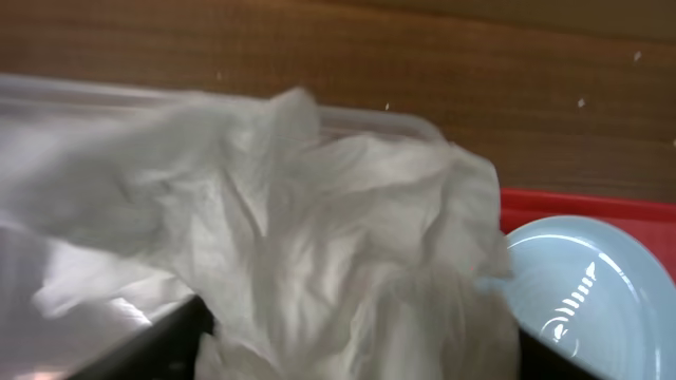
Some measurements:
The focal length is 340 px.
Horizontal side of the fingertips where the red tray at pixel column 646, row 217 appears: right
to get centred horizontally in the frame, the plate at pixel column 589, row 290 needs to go left.
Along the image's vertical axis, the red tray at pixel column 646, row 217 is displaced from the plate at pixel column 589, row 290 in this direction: up.
